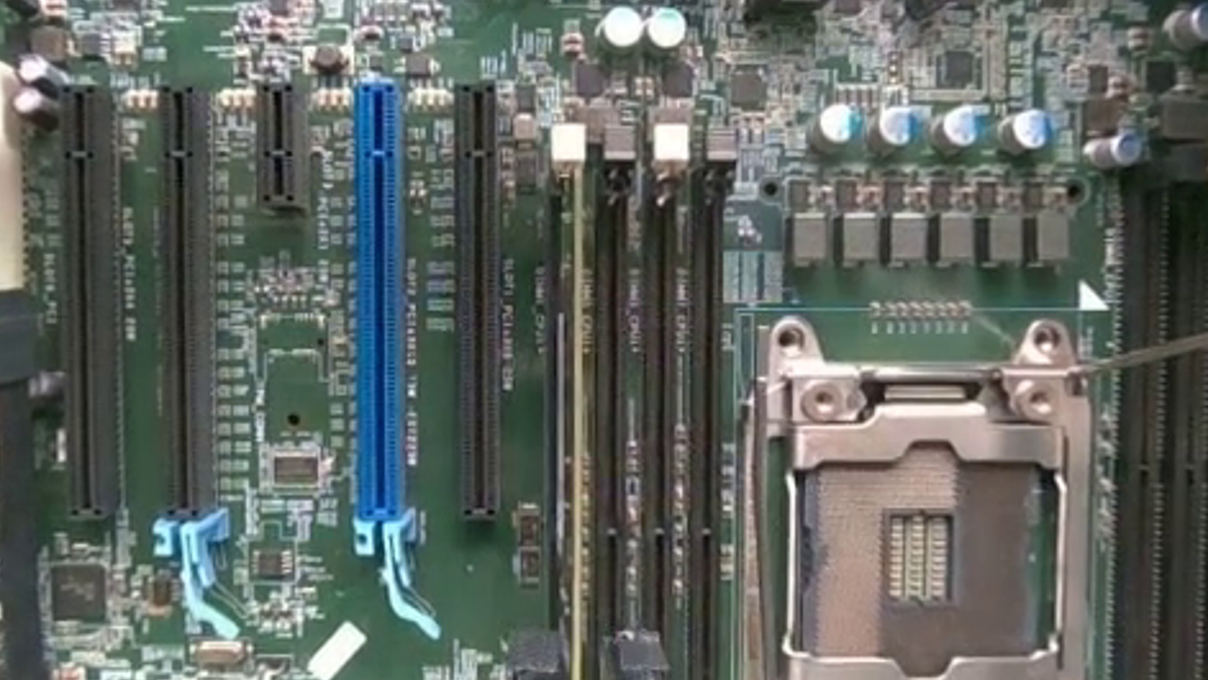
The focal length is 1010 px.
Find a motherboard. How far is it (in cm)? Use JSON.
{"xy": [680, 280], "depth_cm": 22.1}
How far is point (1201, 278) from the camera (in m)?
0.222
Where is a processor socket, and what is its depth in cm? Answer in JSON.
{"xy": [924, 583], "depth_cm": 22.5}
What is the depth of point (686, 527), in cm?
22.3
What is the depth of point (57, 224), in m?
0.220
